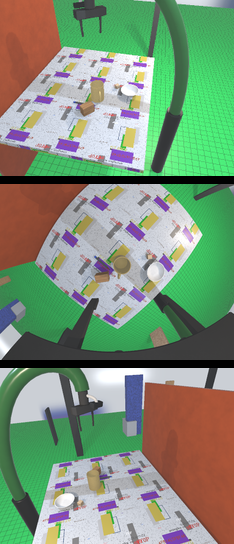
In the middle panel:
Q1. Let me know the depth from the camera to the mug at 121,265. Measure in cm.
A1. 51.4 cm.

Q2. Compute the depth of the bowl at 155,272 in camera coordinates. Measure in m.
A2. 0.525 m.

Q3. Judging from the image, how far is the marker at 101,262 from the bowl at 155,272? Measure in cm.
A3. 31.2 cm.

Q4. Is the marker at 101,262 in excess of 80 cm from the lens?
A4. No.

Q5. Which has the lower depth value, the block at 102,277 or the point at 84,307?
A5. The block at 102,277.

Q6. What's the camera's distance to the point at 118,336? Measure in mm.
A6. 1449 mm.

